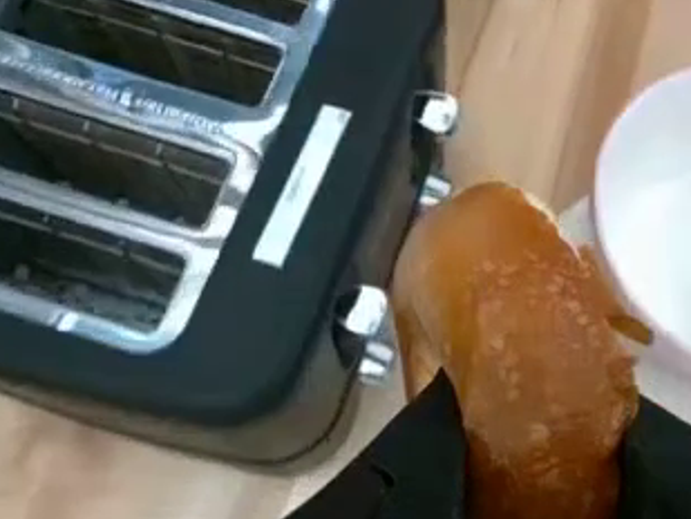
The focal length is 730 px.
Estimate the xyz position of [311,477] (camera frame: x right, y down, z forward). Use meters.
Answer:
(-0.018, 0.123, 0.414)

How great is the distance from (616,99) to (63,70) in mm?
347

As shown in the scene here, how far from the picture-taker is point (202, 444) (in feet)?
1.100

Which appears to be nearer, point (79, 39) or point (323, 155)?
point (323, 155)

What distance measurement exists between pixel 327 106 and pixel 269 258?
7.1 centimetres

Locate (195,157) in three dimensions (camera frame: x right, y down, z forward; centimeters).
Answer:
(-6.1, -4.2, 31.6)

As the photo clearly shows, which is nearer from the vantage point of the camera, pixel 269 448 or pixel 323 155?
pixel 323 155

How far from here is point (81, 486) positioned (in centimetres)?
42.1

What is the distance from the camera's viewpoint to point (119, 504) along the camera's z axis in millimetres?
417

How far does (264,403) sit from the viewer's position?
27.1 centimetres

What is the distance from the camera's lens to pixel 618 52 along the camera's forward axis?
0.503m

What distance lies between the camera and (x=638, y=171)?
0.406 metres

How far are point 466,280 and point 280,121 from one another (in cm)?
22.7

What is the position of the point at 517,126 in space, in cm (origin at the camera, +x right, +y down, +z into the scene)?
(11.8, -9.1, 48.6)

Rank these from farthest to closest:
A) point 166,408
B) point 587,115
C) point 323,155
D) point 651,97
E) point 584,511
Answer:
point 587,115
point 651,97
point 323,155
point 166,408
point 584,511

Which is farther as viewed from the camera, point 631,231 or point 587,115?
point 587,115

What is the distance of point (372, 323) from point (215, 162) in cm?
9.3

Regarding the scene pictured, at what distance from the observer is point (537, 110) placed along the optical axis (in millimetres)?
490

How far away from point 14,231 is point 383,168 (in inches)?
6.49

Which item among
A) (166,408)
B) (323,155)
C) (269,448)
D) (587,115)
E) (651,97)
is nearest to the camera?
(166,408)

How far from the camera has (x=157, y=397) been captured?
27.0cm

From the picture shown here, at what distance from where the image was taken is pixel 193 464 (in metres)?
0.422

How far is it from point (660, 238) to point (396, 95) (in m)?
0.210
